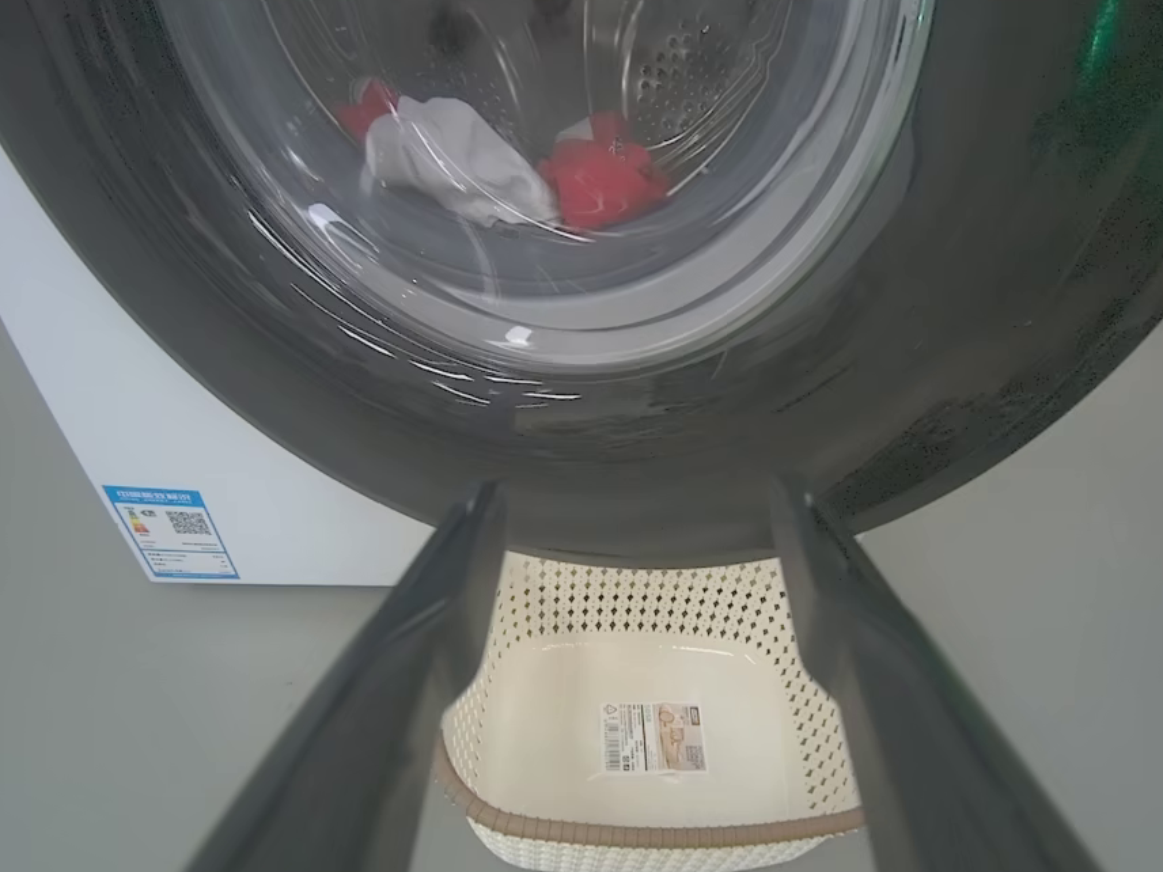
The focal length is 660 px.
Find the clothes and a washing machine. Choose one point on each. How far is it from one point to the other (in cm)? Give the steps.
Clothes: at (598, 181), depth ≈ 42.8 cm
Washing machine: at (82, 391), depth ≈ 41.1 cm
Difference across the image ≈ 35.6 cm
Depth difference = 42.8 - 41.1 = 1.7 cm
Distance = √(difference across the image² + depth difference²) = √(35.6² + 1.7²) = 35.6 cm
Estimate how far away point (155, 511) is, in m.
0.487
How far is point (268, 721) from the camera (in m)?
0.496
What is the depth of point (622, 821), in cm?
47.8
